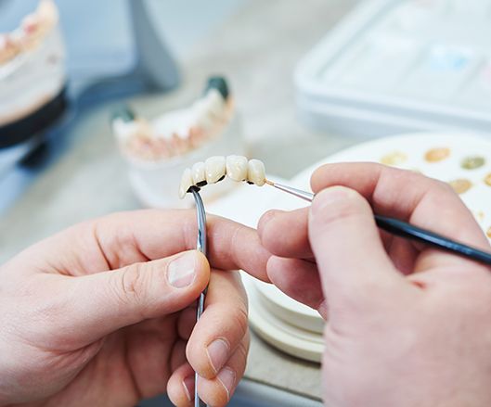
Prompt: what is distance of the dental model at (175, 126) to the camera
Response: ~57.6 centimeters

Prompt: Please report the distance between the lens and the prosthetic tooth at (221, 171).
Response: ~38.8 centimeters

Prompt: Compute the depth of the surface at (430, 158) in camera coordinates.
Response: ~48.5 centimeters

Prompt: Guess how far the surface at (143, 233) is from the lens.
Response: ~42.6 centimeters

Prompt: More than 30 centimeters between the camera and the surface at (186, 78)?
Response: yes

Prompt: Give me the range from the camera to the surface at (274, 98).
Response: ~66.3 centimeters

Prompt: Let me check the distance from the dental model at (175, 126) to the prosthetic tooth at (221, 171).
Response: ~19.2 centimeters

